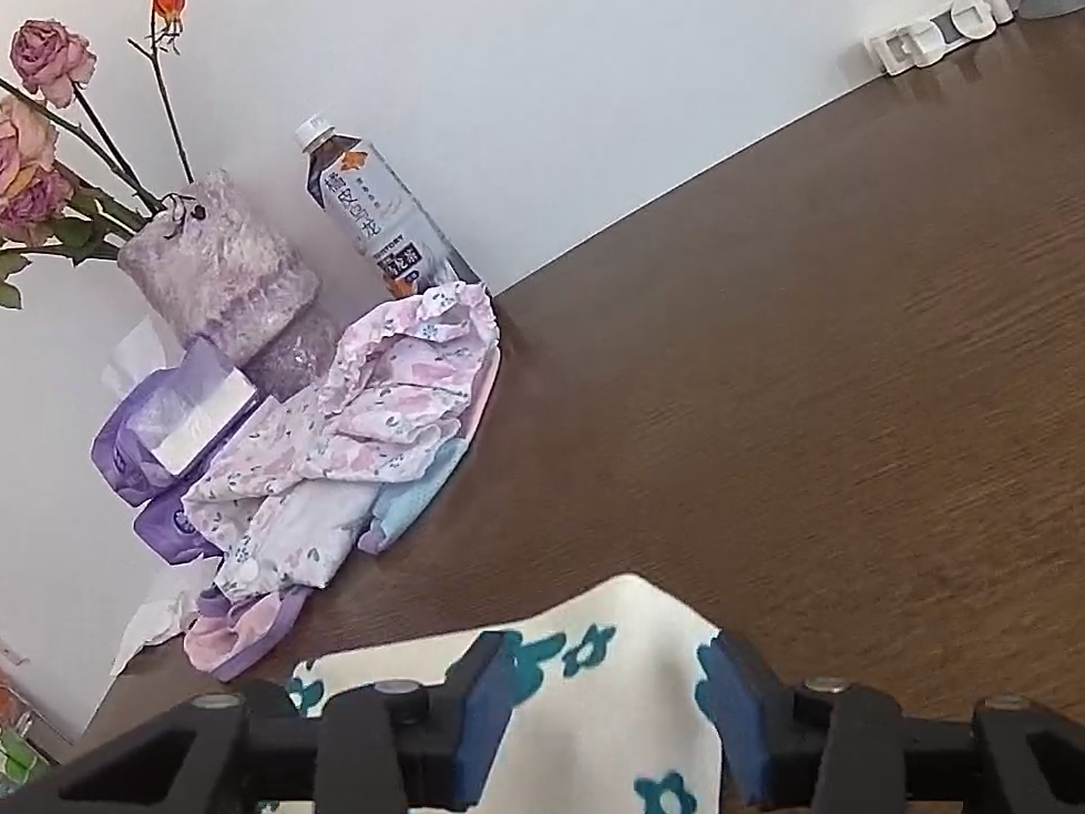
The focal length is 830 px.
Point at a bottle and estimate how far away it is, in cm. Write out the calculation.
Pixel: (350, 182)
Endpoints: (349, 236), (407, 189)
Apparent size = √((407 - 349)² + (236 - 189)²) = 75 px
Real size ≈ 5.8 cm
Depth = focal length · real size / apparent size = 830 · 5.8 / 75 = 64.2 cm
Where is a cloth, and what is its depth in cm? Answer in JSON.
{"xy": [400, 387], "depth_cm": 48.9}
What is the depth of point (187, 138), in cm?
63.4
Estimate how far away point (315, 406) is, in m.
0.54
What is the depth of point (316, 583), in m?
0.42
